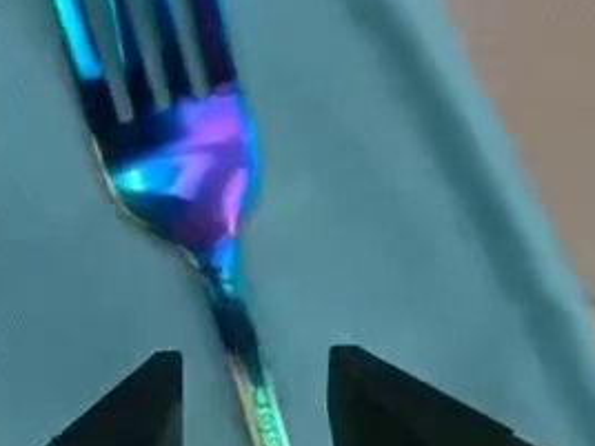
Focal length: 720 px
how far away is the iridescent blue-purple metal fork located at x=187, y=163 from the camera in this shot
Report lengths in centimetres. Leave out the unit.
11.8

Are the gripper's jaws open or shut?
open

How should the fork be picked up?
by the handle, gently

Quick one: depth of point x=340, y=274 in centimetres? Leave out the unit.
13.1

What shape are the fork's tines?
long and thin

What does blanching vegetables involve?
brief boiling, then ice water

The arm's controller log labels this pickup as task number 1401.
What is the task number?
1401

